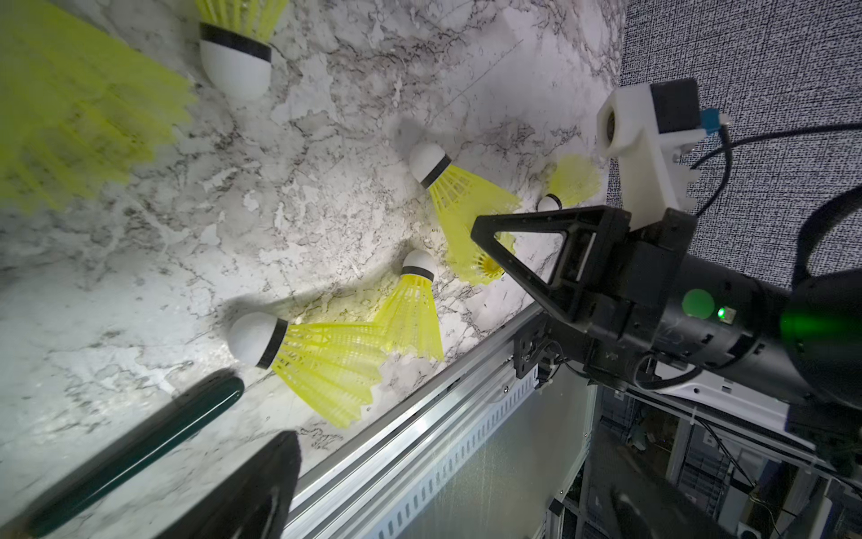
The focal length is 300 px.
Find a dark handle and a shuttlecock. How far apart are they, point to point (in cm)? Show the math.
Dark handle: pixel (217, 399), depth ≈ 15.8 cm
Shuttlecock: pixel (327, 360), depth ≈ 16.7 cm
Difference in the image plane ≈ 5.8 cm
Depth difference = 16.7 − 15.8 = 0.9 cm
Distance = √(difference in the image plane² + depth difference²) = √(5.8² + 0.9²) = 5.9 cm
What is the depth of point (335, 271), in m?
0.204
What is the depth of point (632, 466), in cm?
7.6
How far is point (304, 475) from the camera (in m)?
0.217
